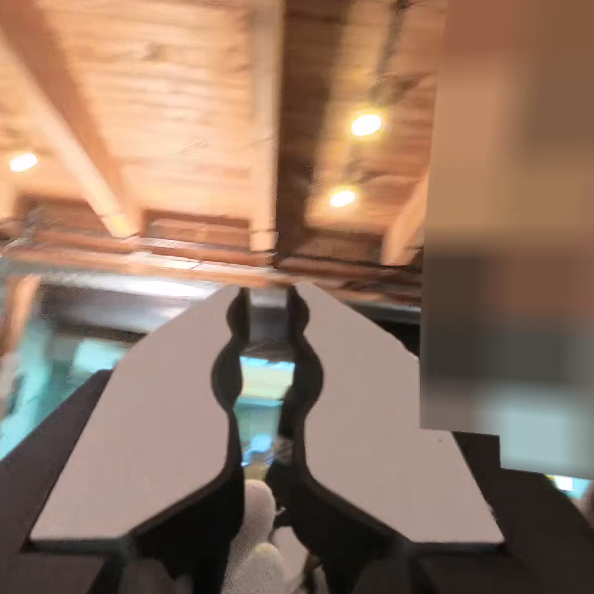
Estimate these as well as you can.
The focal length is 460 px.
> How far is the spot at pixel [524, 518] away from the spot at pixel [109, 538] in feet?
0.2 ft
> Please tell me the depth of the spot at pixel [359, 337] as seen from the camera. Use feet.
0.3 ft
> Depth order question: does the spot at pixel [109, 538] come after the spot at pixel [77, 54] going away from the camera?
no
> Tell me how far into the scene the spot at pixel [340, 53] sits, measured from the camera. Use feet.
8.4 ft
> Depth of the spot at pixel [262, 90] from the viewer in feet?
7.6 ft
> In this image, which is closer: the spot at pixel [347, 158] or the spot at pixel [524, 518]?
the spot at pixel [524, 518]
